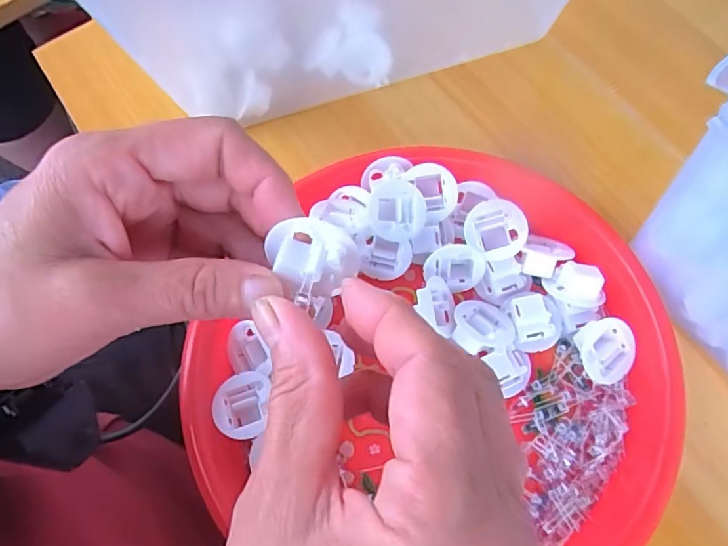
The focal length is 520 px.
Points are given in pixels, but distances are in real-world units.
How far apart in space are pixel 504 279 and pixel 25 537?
0.846 ft

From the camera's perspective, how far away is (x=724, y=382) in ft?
0.91

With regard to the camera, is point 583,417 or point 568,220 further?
point 568,220

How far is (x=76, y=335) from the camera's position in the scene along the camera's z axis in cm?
15.7

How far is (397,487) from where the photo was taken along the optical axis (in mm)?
109

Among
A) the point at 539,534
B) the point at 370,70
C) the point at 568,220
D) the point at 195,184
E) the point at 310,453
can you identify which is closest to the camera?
the point at 310,453

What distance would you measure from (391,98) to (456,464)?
285 mm

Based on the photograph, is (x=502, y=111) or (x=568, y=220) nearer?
(x=568, y=220)

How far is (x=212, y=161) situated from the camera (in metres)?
0.17

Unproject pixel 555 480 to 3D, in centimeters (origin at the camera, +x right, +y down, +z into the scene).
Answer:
(9.4, 10.2, 25.8)

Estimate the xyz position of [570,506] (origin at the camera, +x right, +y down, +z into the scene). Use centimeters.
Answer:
(10.0, 11.3, 25.4)

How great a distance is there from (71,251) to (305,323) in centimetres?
7.6

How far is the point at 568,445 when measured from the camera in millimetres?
263

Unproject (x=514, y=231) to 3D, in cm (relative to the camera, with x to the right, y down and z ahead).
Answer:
(8.3, -2.3, 28.7)

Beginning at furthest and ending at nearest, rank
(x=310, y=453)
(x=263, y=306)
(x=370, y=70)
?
1. (x=370, y=70)
2. (x=263, y=306)
3. (x=310, y=453)

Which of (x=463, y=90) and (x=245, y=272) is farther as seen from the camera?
(x=463, y=90)

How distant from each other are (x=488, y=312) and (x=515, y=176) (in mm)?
82

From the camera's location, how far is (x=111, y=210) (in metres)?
0.16

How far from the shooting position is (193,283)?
166 mm

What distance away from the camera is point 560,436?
0.27 metres

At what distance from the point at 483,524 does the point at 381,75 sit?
307 millimetres

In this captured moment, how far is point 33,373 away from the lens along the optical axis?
0.17 metres
